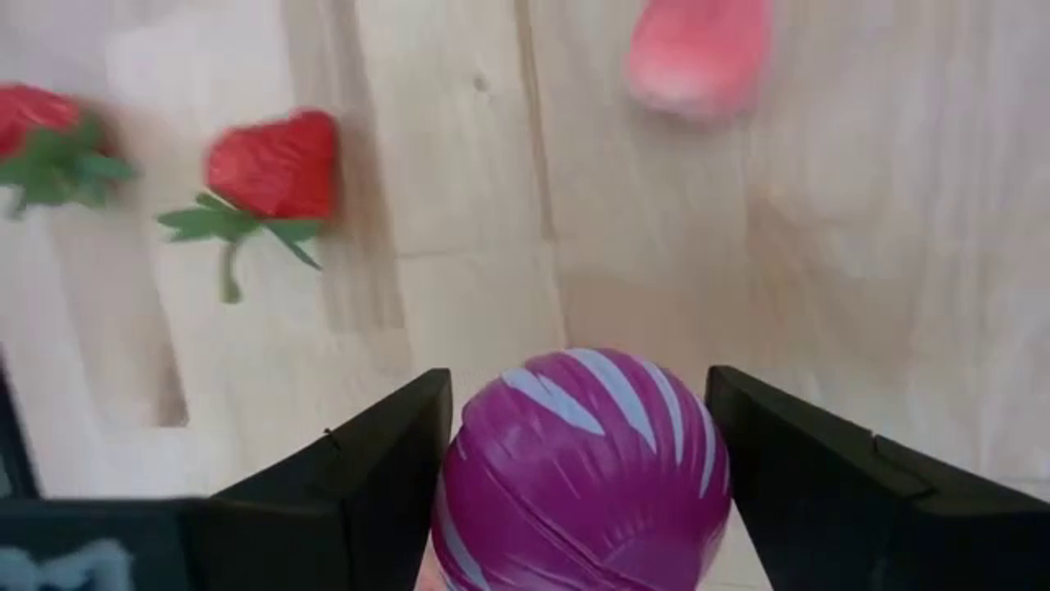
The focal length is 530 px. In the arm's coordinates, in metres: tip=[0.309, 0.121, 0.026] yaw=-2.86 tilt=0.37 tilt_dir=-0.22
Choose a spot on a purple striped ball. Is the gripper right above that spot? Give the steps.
Purple striped ball: pixel (581, 503)
Where the gripper would land: (578, 388)
Error right in the picture: about 0.009 m
Error up in the picture: about -0.003 m
Picture right, in the arm's axes = (cos(yaw), sin(yaw)) = (cos(-2.86), sin(-2.86)) = (-0.961, -0.278)
Picture up, in the arm's axes = (-sin(yaw), cos(yaw)) = (0.278, -0.961)
Move = error right * picture right + error up * picture up = 0.009 * (-0.961, -0.278) + (-0.003) * (0.278, -0.961) = (-0.009, 0.000) m
Goal = tip + move = (0.309, 0.121) + (-0.009, 0.000) = (0.300, 0.121) m
Length of the move = sqrt((-0.009)^2 + 0.000^2) = 0.009 m
Lined up (within 0.02 m)? 0.009 < 0.02, so yes
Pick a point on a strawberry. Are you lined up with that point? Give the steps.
Strawberry: pixel (271, 158)
Where the gripper would land: (578, 388)
Error right in the picture: about -0.082 m
Error up in the picture: about 0.049 m
Picture right, in the arm's axes = (cos(yaw), sin(yaw)) = (cos(-2.86), sin(-2.86)) = (-0.961, -0.278)
Picture up, in the arm's axes = (-sin(yaw), cos(yaw)) = (0.278, -0.961)
Move = error right * picture right + error up * picture up = -0.082 * (-0.961, -0.278) + 0.049 * (0.278, -0.961) = (0.092, -0.024) m
Goal = tip + move = (0.309, 0.121) + (0.092, -0.024) = (0.401, 0.097) m
Length of the move = sqrt(0.092^2 + (-0.024)^2) = 0.095 m
Lined up (within 0.02 m)? 0.095 >= 0.02, so no
